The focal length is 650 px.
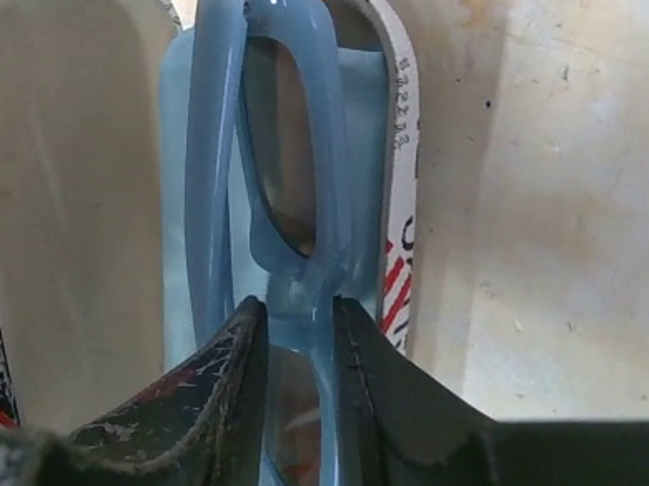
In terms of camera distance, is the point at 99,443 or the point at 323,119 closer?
the point at 99,443

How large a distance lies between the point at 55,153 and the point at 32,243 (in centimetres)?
1.9

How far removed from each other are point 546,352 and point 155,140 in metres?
0.097

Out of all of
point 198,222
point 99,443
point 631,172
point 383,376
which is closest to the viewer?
point 99,443

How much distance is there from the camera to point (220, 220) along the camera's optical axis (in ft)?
0.449

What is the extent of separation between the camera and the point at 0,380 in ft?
0.432

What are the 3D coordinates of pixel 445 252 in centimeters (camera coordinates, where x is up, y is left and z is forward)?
(-0.2, -2.7, 14.8)

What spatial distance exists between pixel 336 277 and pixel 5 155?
0.069 m

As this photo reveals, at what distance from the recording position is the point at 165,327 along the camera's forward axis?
0.159 meters

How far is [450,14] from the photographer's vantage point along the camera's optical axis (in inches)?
5.14

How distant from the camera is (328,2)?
0.134 meters

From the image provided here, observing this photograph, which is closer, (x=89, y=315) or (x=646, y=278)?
(x=646, y=278)

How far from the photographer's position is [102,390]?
15.2cm

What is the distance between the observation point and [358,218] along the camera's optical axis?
5.44 inches

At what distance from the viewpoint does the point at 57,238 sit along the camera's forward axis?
0.439 ft

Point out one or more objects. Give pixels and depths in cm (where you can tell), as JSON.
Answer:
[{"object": "open patterned glasses case", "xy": [62, 148]}, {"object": "slim greyish-lilac sunglasses", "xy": [278, 132], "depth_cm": 14.0}]

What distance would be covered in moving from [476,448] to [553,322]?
0.106 metres

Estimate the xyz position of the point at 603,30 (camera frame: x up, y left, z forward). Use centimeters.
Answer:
(3.7, -4.9, 11.3)
